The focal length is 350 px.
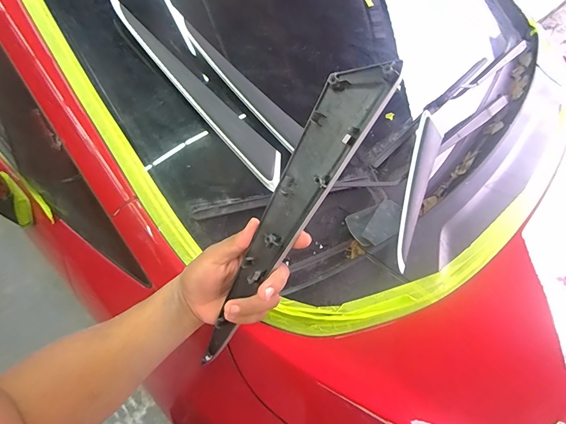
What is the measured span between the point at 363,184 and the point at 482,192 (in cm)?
27.7

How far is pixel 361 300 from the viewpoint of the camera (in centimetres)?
56.3

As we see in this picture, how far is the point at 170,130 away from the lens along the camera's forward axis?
0.572 metres

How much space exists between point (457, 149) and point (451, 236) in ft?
0.968

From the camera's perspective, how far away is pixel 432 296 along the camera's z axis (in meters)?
0.591

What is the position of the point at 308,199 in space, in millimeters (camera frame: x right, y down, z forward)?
(26, -12, 339)

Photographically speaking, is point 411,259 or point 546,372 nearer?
point 411,259

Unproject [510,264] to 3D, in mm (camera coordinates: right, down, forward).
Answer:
(1177, 274, 1764)

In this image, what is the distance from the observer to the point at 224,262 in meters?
0.364

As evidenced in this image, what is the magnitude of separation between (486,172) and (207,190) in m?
0.603

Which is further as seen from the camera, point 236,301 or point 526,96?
point 526,96

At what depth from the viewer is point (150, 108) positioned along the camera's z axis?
57.2cm

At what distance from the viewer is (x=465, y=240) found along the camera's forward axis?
2.179 feet

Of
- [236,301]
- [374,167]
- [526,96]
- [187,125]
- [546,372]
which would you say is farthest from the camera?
[546,372]

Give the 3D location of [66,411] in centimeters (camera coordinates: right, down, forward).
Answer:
(-21.9, 20.3, 35.7)

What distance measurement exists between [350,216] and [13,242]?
5.852 ft

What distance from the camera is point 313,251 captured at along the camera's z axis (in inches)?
24.77

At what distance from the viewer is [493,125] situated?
93.2 centimetres

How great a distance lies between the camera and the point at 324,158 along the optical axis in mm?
330

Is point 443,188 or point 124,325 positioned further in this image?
point 443,188

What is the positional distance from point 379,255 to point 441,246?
127mm

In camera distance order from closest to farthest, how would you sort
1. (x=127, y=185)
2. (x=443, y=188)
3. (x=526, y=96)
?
(x=127, y=185) → (x=443, y=188) → (x=526, y=96)

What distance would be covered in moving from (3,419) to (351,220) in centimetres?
55.0
